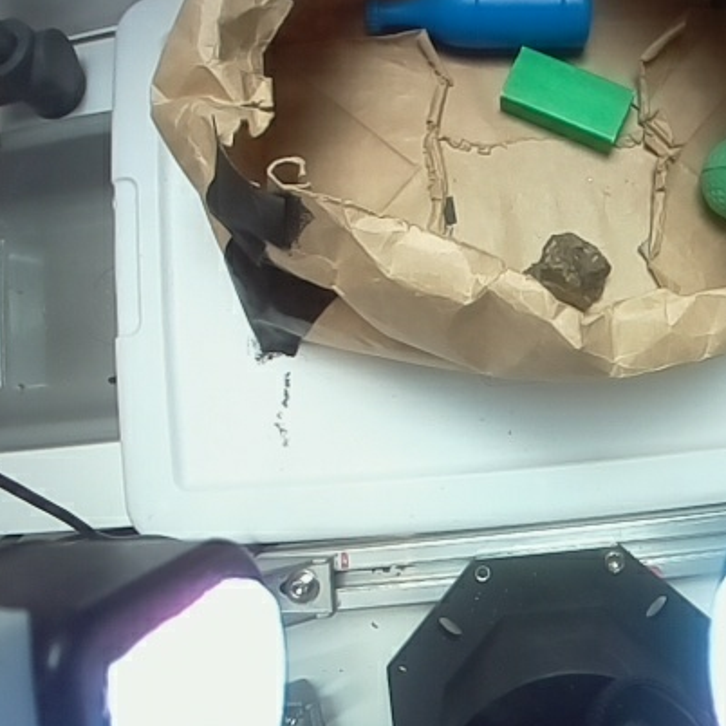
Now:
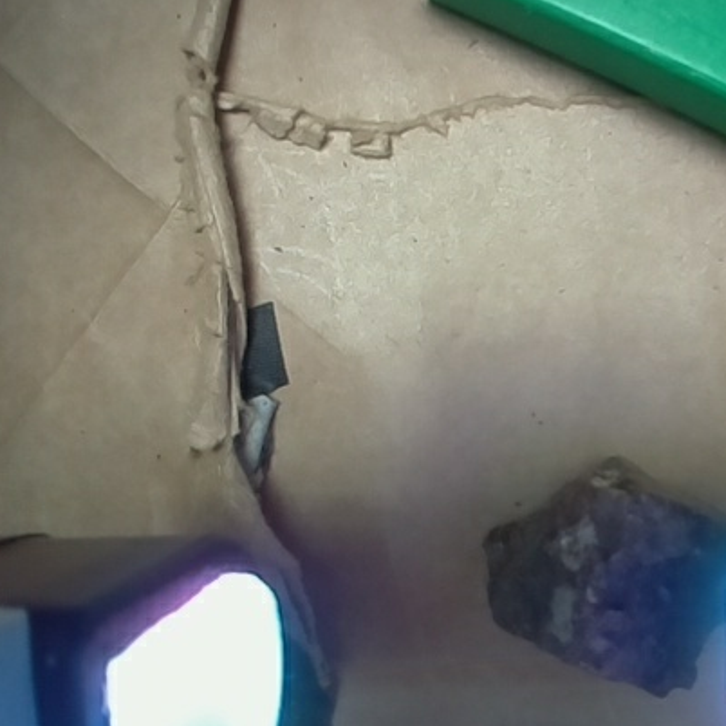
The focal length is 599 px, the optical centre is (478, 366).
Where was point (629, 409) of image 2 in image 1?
[567, 229]
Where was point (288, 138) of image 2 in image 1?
[458, 147]
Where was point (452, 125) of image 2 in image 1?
[508, 145]
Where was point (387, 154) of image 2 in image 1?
[489, 153]
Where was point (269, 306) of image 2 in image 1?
[451, 197]
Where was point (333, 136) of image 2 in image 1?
[472, 147]
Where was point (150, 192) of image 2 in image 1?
[413, 163]
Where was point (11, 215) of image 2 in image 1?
[361, 169]
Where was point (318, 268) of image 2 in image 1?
[467, 187]
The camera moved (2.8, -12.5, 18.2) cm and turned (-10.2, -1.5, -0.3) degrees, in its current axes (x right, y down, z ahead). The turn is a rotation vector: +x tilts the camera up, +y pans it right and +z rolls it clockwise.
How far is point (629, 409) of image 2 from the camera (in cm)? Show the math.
In image 1: (567, 229)
Lens distortion: small
Without the rotation = (567, 229) rotated by (10.2, 1.5, 0.3) degrees = (590, 110)
Parallax in y = 110 - 409 = -299 px
Pixels from centre = 110 - 366 = -256 px
Depth = (focal length * move down - pixels from centre * move ahead) / parallax = (599 * (-12.5) - (-256) * 18.2) / (-299) = (-7487.5 - (-4659.2)) / (-299) = -2828.3 / (-299) = 9.5 cm
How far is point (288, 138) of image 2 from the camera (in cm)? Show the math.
In image 1: (458, 147)
Lens distortion: small
Without the rotation = (458, 147) rotated by (10.2, 1.5, 0.3) degrees = (474, 16)
Parallax in x = 474 - 288 = 186 px
Pixels from centre = 474 - 478 = -4 px
Depth = (focal length * move right - pixels from centre * move ahead) / parallax = (599 * 2.8 - (-4) * 18.2) / 186 = (1677.2 - (-72.8)) / 186 = 1750 / 186 = 9.4 cm
